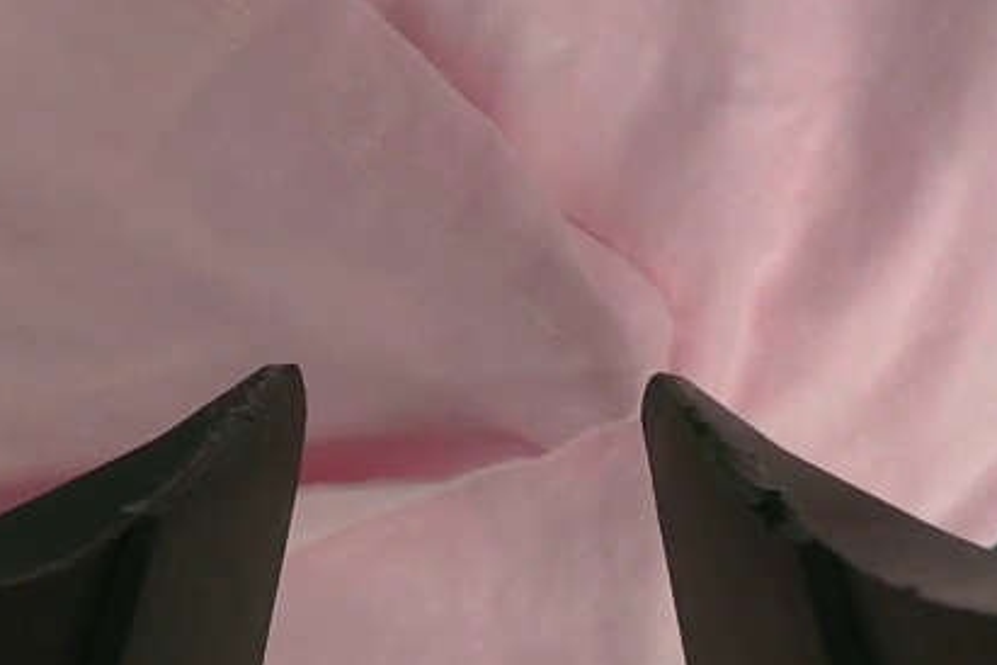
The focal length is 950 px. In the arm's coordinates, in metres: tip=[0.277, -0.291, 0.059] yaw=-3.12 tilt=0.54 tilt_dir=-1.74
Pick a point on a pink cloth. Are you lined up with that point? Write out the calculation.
Pink cloth: at (486, 54)
Spot straight below the gripper: (455, 308)
Gap right in the picture: about 0.006 m
Gap up in the picture: about 0.049 m
Picture right, in the arm's axes = (cos(yaw), sin(yaw)) = (cos(-3.12), sin(-3.12)) = (-1.000, -0.022)
Picture up, in the arm's axes = (-sin(yaw), cos(yaw)) = (0.022, -1.000)
Move = gap right * picture right + gap up * picture up = 0.006 * (-1.000, -0.022) + 0.049 * (0.022, -1.000) = (-0.005, -0.049) m
New position = tip + move = (0.277, -0.291) + (-0.005, -0.049) = (0.272, -0.340) m
Length of the move = sqrt((-0.005)^2 + (-0.049)^2) = 0.049 m
Lined up (within 0.02 m)? 0.049 >= 0.02, so no
